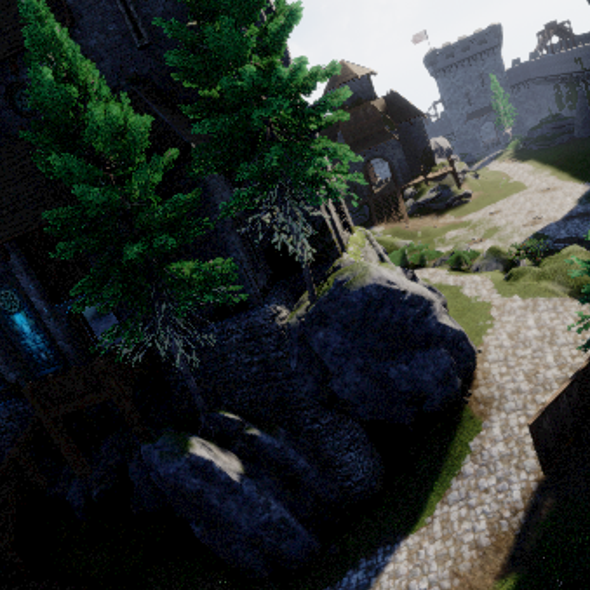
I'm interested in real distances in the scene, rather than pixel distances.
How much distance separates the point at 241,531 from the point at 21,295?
12595 millimetres

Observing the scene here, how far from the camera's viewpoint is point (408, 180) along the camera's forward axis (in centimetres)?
5972

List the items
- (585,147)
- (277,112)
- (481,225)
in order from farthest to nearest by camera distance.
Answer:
1. (585,147)
2. (481,225)
3. (277,112)

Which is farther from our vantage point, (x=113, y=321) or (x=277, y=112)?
(x=113, y=321)

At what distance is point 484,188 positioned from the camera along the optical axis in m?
59.5

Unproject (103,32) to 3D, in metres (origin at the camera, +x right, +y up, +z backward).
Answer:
(-6.95, 9.72, -22.34)

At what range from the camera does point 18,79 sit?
76.9ft

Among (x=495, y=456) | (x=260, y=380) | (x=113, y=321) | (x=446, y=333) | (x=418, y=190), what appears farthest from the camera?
(x=418, y=190)

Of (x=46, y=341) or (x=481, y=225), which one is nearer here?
(x=46, y=341)

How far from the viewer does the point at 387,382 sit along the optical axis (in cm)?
1945

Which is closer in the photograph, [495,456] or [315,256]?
[495,456]

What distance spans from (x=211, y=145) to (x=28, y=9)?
564 cm

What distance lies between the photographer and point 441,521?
57.6 feet

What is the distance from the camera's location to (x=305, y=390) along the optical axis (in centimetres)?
2003

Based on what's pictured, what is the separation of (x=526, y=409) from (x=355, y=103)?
161 feet

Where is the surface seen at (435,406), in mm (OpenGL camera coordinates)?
(5389, -4225, -20306)

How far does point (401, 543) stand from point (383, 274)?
9069 mm

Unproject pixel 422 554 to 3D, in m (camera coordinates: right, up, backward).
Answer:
(4.09, -8.26, -16.90)

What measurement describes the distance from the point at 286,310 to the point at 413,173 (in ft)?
149

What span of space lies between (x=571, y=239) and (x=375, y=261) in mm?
16908

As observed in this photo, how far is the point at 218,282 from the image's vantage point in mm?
18308

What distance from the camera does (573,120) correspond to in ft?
231

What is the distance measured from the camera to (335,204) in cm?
2649
